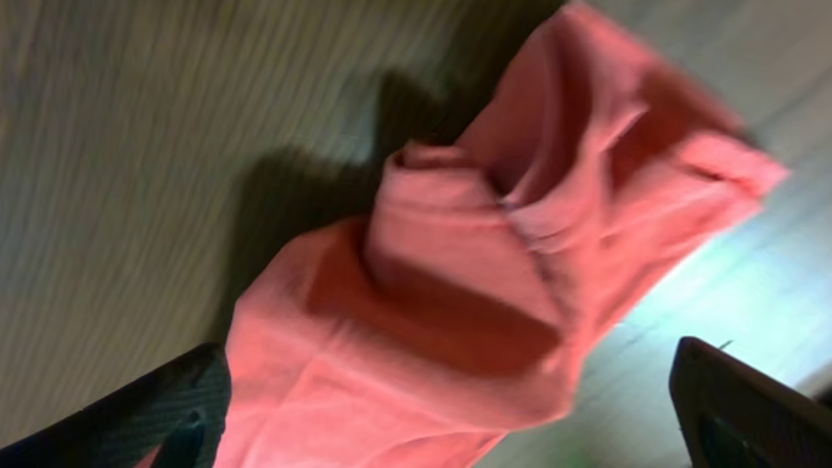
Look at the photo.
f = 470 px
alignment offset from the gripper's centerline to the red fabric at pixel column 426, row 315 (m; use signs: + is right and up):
-0.007, -0.026
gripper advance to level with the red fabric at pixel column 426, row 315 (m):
0.054
